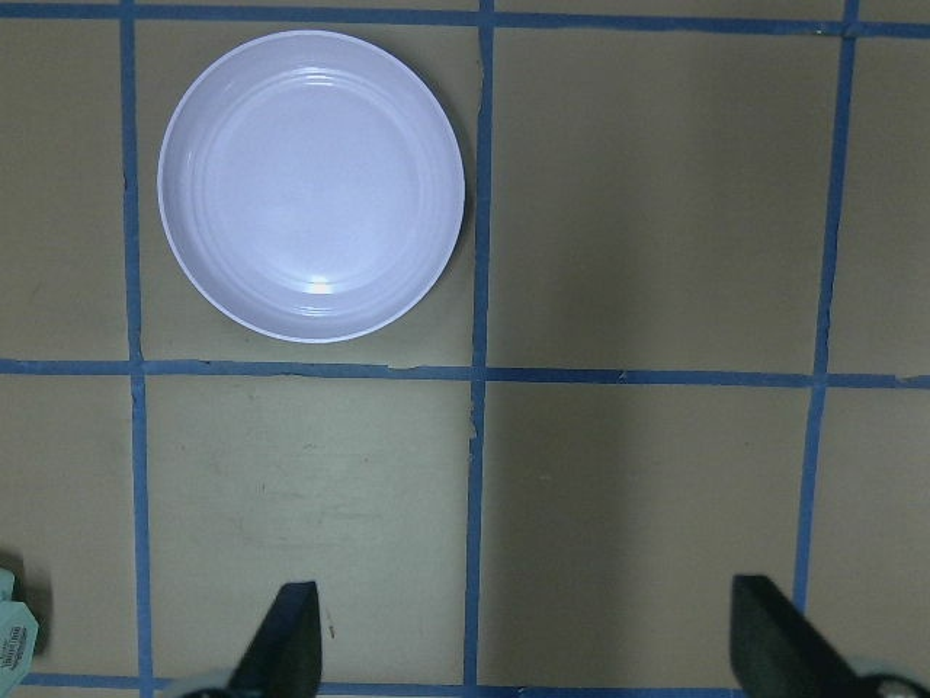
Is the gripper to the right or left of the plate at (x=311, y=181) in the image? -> right
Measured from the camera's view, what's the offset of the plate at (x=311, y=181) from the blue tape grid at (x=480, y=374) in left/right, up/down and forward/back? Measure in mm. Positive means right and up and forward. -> -116, 133, -20
